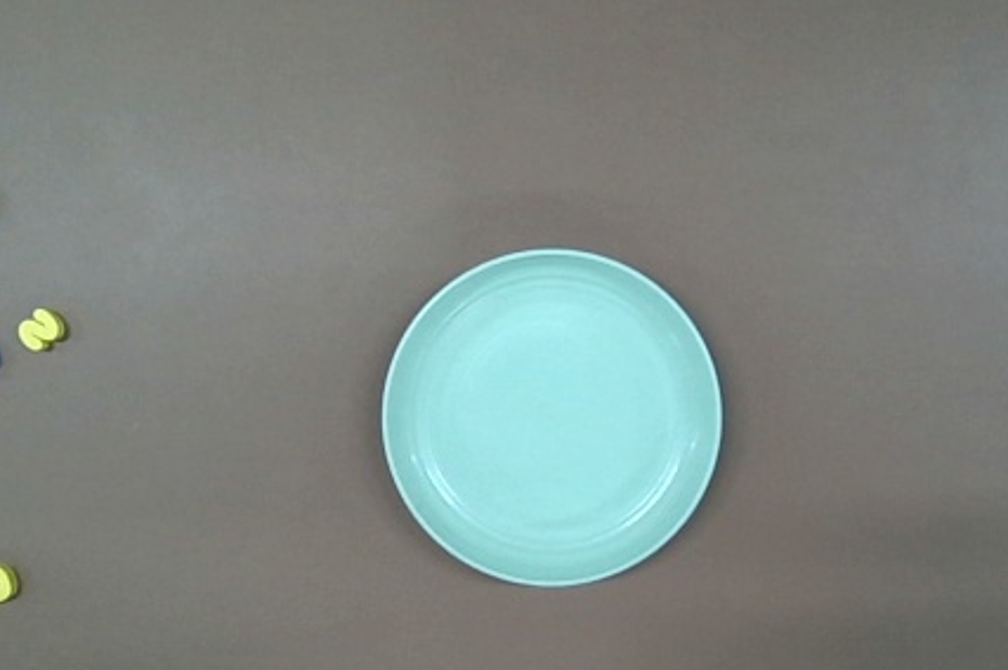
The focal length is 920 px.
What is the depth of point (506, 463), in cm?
55.9
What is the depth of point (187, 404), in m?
0.565
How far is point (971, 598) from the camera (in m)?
0.573
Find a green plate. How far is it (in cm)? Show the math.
Location: (553, 414)
Opposite edges: (383, 418), (721, 418)
Size in the image = 721 - 383 = 338 px
True size ~ 19.9 cm
Distance = focal length * true size / size in the image = 920 * 19.9 / 338 = 54.2 cm
